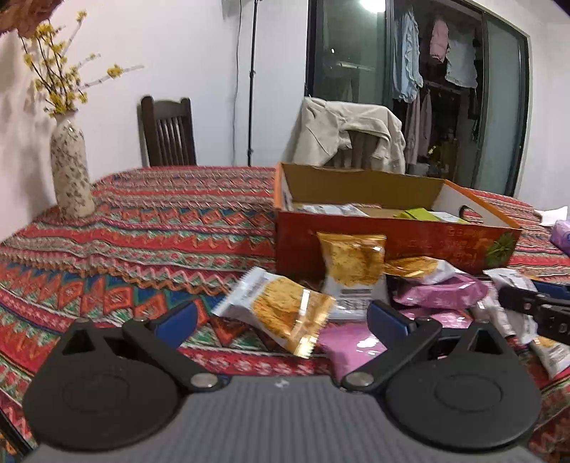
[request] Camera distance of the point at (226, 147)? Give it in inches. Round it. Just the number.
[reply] 65
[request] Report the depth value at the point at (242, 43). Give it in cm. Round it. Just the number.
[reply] 143
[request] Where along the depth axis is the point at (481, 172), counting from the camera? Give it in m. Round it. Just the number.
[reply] 2.01
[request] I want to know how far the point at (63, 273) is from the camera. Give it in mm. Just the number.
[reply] 231
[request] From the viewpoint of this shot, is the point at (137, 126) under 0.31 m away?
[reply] No.
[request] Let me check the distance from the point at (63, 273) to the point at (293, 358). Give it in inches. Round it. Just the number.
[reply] 11
